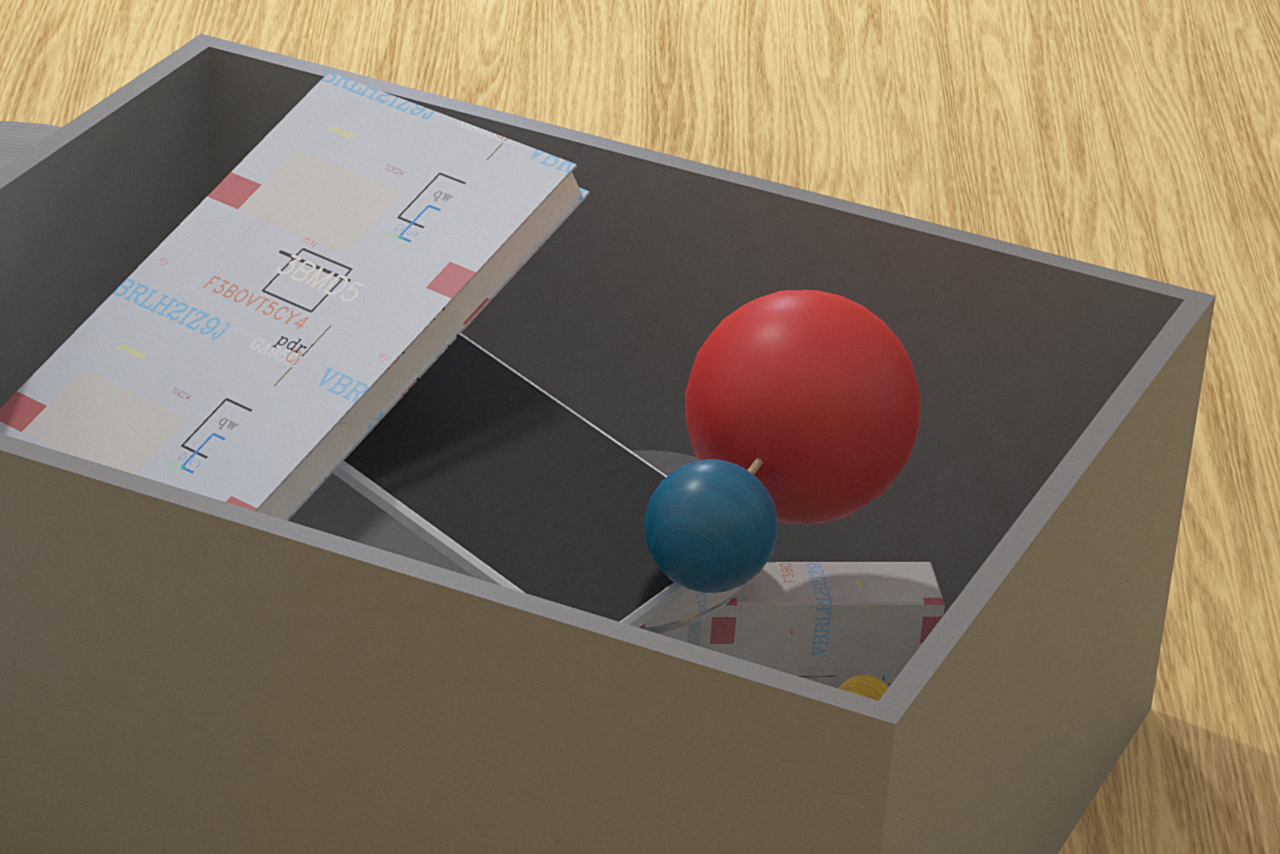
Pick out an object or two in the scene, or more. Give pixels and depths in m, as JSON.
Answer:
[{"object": "phone", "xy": [516, 488], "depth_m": 1.271}, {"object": "book", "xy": [298, 300], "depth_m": 1.303}]

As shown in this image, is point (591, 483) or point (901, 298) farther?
point (901, 298)

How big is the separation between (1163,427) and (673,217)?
7.97 inches

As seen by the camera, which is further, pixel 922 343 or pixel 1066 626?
pixel 922 343

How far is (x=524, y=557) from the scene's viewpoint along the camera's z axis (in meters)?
1.25

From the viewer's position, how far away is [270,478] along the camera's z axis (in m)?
1.25

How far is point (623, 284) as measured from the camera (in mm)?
1408

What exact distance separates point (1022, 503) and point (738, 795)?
297 mm

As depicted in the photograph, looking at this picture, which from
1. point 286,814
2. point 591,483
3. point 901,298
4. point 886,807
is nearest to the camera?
point 886,807

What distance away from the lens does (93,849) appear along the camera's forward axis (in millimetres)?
1232

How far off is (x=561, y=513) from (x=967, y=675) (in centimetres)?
18.2

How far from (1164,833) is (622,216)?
0.29 metres

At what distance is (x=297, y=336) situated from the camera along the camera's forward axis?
1291mm

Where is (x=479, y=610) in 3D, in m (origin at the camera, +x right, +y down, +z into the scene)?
(-0.047, 0.053, 1.122)

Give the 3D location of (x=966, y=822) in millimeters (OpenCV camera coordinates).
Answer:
(100, 122, 1184)

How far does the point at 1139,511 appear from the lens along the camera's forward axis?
1.29m

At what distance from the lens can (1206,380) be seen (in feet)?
5.32

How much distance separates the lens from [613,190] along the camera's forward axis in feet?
4.57
